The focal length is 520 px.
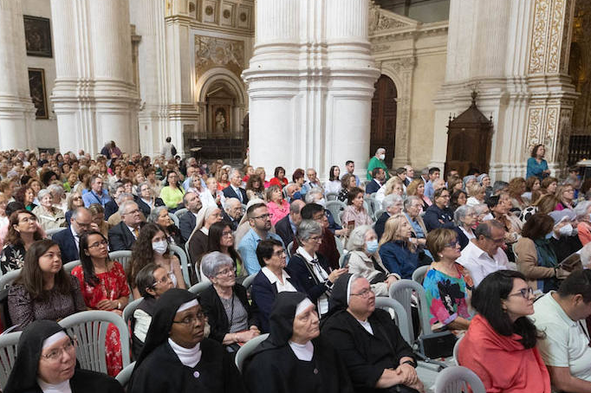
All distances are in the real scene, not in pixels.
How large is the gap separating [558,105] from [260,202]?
10.8 meters

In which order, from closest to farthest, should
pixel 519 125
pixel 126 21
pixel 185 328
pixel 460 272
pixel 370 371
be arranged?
pixel 185 328 < pixel 370 371 < pixel 460 272 < pixel 519 125 < pixel 126 21

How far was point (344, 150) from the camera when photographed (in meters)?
10.4

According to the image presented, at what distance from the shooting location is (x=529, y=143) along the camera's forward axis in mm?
13619

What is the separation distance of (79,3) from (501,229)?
46.2 feet

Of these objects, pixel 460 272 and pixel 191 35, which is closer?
pixel 460 272

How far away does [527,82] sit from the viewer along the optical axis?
13.5 meters

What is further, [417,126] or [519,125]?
[417,126]

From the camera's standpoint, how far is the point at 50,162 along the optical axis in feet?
39.8

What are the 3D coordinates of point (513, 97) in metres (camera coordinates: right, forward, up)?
(5.39, 13.62, 2.38)

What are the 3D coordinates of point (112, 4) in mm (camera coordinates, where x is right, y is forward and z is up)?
(-5165, 15071, 5292)

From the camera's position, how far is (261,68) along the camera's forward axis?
33.5 feet

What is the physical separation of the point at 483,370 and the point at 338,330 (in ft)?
2.50

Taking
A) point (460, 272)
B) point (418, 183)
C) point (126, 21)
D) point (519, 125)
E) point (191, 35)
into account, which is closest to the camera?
point (460, 272)

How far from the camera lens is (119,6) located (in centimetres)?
1538

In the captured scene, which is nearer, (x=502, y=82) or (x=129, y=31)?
(x=502, y=82)

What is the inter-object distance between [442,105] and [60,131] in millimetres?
11020

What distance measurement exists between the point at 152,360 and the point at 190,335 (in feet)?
0.68

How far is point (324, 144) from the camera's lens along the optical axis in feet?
34.3

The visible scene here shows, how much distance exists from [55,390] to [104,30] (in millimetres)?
14818

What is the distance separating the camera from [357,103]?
405 inches

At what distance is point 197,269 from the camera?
15.7 feet

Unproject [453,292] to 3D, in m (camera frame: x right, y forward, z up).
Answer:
(1.17, 3.90, -0.73)
